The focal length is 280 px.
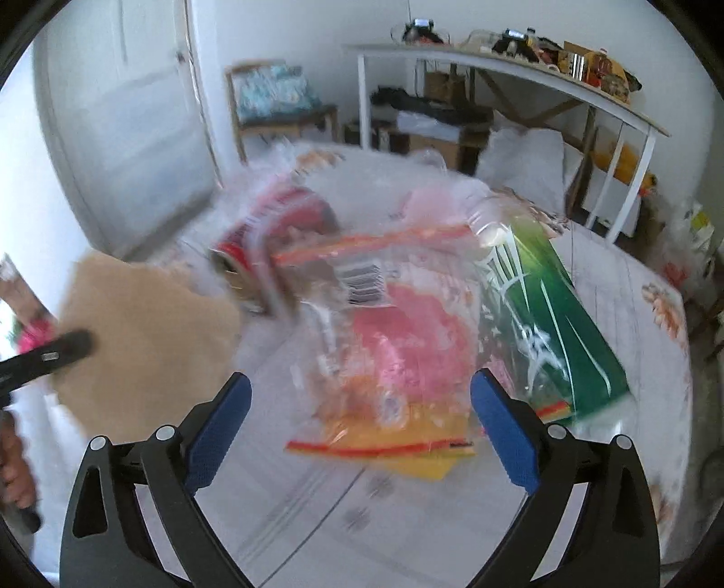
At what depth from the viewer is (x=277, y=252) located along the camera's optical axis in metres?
0.18

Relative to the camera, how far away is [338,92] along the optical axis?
1.40 m

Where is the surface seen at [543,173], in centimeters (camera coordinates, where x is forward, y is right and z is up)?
(103.4, 90.1, 61.1)

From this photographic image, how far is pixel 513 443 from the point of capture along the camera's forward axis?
2.68 inches

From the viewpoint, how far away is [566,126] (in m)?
1.14

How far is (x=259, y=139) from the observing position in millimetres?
1176

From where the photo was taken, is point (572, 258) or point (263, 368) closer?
point (263, 368)

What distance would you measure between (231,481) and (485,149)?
1331mm

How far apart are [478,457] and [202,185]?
176.2cm

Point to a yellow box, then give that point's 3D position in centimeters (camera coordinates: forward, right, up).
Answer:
(425, 468), at (12.2, 3.4, -8.7)

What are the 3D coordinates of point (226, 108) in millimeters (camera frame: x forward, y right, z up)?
(1030, -654, 945)

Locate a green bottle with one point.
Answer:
[551, 325]

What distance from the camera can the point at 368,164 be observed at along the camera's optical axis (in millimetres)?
386

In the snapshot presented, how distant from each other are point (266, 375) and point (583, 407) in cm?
18.4

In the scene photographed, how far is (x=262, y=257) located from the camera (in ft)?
0.57

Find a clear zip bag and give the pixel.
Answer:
[389, 334]

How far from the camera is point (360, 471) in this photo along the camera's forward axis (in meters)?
0.13

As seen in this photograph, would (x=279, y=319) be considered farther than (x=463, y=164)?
No

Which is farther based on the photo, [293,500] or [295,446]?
[295,446]

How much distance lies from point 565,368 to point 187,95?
5.661ft
